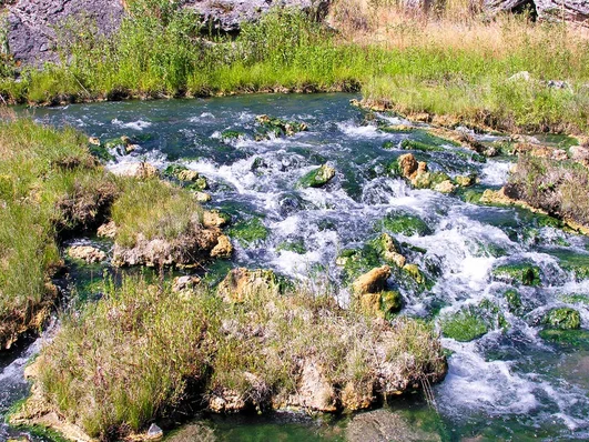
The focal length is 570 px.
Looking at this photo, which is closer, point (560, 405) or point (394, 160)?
point (560, 405)

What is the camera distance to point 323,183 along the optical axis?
10366 mm

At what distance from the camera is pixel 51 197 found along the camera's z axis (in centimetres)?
856

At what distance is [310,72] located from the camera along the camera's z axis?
1923 centimetres

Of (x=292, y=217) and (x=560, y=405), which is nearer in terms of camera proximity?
(x=560, y=405)

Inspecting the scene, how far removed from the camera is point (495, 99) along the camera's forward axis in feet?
46.7

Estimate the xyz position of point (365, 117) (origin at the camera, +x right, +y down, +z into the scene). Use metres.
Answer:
(1.82, -2.66, 14.70)

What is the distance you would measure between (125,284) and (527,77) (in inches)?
513

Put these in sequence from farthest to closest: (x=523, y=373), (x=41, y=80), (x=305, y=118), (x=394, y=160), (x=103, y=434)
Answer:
(x=41, y=80) → (x=305, y=118) → (x=394, y=160) → (x=523, y=373) → (x=103, y=434)

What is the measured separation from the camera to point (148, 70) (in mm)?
18279

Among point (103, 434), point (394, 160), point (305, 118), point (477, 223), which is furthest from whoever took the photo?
point (305, 118)

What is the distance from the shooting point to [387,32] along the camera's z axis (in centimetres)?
2168

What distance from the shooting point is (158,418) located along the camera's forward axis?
4.93m

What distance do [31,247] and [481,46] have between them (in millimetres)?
16941

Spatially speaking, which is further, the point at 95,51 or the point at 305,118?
the point at 95,51

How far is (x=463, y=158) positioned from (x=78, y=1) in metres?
17.5

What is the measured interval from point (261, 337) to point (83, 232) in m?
4.30

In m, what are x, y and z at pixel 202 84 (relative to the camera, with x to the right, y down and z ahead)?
(-2.93, -4.32, 18.17)

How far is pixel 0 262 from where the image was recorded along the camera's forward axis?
6900 mm

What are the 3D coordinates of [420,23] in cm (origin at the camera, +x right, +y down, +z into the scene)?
(525, -818, 2384)

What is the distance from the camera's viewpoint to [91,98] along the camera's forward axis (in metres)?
17.4

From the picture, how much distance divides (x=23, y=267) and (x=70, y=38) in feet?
53.0

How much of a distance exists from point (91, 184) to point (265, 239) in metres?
2.91
